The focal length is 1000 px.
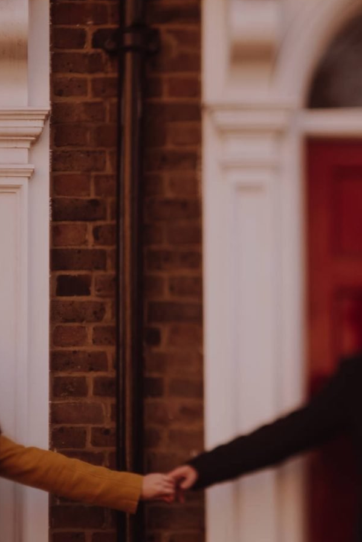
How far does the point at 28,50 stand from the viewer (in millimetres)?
3288

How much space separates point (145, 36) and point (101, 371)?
115cm

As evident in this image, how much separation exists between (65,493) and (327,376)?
3.19 ft

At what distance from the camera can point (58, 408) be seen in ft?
11.1

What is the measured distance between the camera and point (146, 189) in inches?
134

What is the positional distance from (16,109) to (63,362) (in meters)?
0.86

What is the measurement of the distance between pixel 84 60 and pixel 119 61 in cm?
12

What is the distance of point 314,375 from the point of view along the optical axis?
11.4ft

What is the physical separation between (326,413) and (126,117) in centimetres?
117

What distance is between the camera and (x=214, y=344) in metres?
3.37

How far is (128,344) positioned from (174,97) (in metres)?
0.86

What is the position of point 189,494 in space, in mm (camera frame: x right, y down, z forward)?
(26, 743, 3393)

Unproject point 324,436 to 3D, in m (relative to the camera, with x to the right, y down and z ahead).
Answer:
(0.45, 0.52, 3.21)

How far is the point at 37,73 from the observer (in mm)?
3328

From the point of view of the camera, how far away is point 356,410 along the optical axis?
315 centimetres

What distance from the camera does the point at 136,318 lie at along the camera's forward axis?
3345 mm

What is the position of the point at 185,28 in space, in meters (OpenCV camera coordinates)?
(0.02, -0.84, 3.41)

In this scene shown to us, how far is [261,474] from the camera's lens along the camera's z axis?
11.1ft
